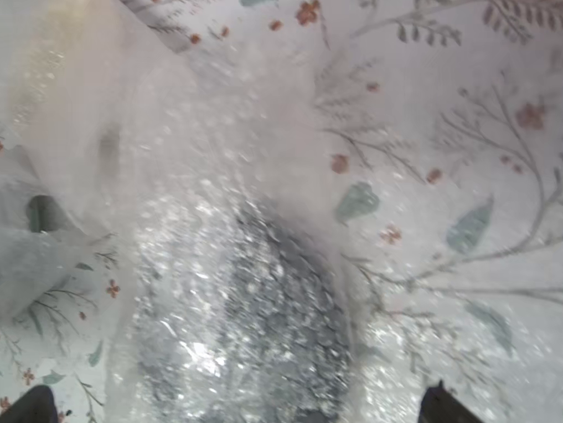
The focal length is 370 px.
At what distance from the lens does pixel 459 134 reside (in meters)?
0.215

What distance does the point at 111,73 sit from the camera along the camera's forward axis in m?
0.282

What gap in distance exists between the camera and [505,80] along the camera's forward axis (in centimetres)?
20.9

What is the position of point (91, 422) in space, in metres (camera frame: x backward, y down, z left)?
(-0.299, 0.165, 0.161)

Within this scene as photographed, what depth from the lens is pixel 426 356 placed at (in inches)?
8.40

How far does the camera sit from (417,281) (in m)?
0.218

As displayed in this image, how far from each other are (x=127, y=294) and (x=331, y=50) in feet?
0.766

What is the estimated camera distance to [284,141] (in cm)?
25.3

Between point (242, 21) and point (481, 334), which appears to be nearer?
point (481, 334)

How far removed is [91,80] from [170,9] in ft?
0.285

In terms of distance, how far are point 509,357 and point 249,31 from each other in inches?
9.58

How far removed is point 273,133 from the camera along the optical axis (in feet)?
0.841

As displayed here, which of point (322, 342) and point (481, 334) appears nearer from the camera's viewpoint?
point (481, 334)

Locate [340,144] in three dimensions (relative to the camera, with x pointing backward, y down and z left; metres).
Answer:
(-0.239, -0.040, -0.035)

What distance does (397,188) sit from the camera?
0.225 m

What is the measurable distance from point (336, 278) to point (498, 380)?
9.0 centimetres

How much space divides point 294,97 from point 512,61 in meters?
0.120

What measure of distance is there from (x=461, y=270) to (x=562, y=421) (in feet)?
0.239

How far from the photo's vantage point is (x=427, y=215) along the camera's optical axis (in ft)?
0.716

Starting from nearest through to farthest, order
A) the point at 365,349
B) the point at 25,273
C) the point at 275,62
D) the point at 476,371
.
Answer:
the point at 476,371
the point at 365,349
the point at 275,62
the point at 25,273

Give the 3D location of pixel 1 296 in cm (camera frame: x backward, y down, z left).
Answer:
(-30.3, 7.0, 24.8)

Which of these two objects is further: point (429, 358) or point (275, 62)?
point (275, 62)

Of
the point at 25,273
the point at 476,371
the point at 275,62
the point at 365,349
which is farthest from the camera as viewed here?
the point at 25,273
